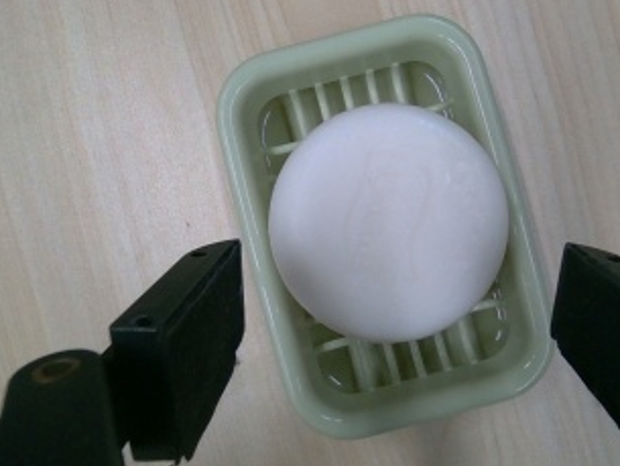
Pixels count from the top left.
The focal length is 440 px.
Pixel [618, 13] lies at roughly 153 millimeters from the camera.
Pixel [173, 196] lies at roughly 171 millimeters from the camera.
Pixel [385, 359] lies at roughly 150 millimeters from the camera.
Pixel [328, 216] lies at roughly 114 millimeters from the camera.
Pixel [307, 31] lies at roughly 165 millimeters from the camera.
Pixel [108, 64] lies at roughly 173 millimeters from the camera.
